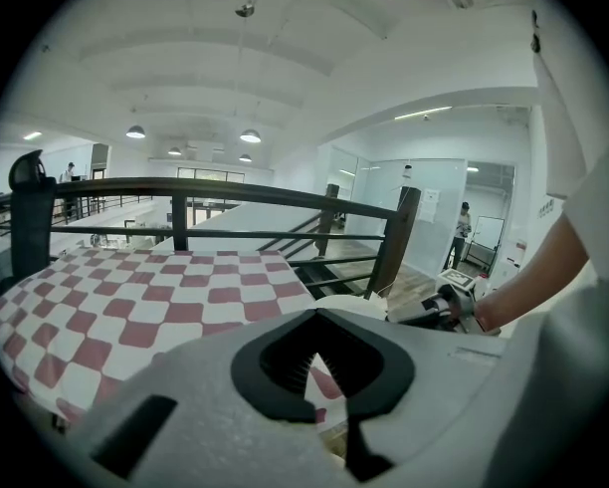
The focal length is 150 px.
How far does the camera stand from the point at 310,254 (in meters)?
2.819

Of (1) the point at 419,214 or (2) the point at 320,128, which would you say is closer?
(2) the point at 320,128

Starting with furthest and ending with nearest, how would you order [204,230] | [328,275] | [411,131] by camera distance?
[411,131]
[328,275]
[204,230]

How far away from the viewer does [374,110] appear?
1389mm

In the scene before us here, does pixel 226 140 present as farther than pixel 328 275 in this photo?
Yes

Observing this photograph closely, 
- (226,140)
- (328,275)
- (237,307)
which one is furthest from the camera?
(226,140)

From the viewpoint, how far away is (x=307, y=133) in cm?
298.2

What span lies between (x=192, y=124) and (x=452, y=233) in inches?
301.63

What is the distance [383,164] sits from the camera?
3.570m

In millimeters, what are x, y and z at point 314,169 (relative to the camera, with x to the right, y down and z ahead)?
(237, -1755, 3329)

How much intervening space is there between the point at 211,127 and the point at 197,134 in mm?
644

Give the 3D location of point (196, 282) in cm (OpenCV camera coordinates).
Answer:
(-32.8, 11.8, 40.1)

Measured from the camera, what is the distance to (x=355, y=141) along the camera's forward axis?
352.6 centimetres

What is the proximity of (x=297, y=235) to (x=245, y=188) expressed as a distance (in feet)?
1.246

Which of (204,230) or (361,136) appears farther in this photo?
(361,136)

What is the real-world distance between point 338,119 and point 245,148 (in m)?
4.508

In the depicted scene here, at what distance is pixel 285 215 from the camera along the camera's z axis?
92.91 inches

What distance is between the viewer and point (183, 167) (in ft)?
16.439

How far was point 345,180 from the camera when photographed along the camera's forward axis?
404.4 centimetres

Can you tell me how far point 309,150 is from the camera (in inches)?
136.38

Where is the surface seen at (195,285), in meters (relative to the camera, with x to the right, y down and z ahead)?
(-0.322, 0.123, 0.388)

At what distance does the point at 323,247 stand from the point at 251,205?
4.831ft

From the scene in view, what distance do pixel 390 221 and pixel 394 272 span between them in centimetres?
62.6
